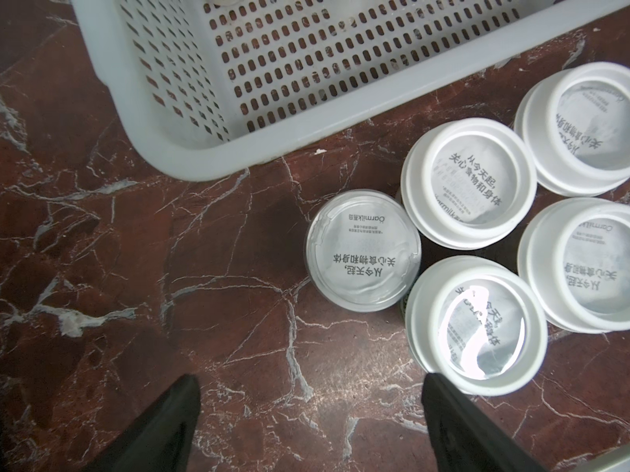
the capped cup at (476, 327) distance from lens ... 0.153m
